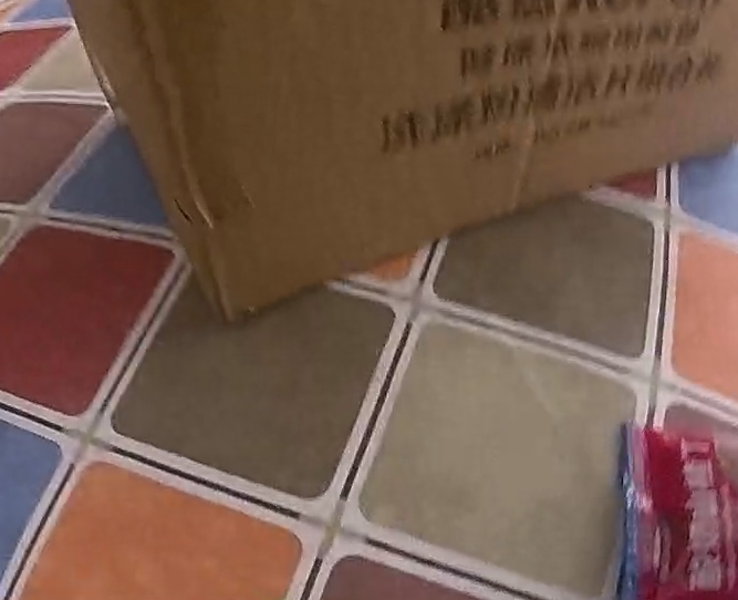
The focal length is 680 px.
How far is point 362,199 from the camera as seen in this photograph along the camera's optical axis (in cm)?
18.8

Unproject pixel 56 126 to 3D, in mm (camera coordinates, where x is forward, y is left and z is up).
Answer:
(281, 136, 86)

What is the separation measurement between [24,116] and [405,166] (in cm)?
20.7

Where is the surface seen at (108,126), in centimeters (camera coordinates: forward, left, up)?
(27.6, 10.9, 8.0)

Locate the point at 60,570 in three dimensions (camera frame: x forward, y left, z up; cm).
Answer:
(15.7, 8.2, -6.9)

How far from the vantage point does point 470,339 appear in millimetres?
200

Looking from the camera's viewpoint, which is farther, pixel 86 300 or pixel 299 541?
pixel 86 300

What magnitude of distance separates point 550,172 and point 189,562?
0.163 meters

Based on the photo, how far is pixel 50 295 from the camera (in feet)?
0.711

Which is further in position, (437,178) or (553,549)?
(437,178)

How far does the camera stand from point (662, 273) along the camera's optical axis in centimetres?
21.8

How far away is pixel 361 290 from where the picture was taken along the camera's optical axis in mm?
211

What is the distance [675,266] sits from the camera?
0.723ft

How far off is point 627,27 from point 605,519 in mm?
139

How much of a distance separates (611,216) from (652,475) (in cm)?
10.3

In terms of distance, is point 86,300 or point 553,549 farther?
point 86,300

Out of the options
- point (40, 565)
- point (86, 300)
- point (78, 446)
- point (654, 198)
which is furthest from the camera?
point (654, 198)

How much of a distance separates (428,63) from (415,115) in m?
0.016

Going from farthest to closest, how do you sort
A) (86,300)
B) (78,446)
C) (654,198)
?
(654,198) > (86,300) > (78,446)

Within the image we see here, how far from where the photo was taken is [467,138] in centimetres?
18.8

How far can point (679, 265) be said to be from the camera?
221 millimetres

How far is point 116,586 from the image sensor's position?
0.154 m
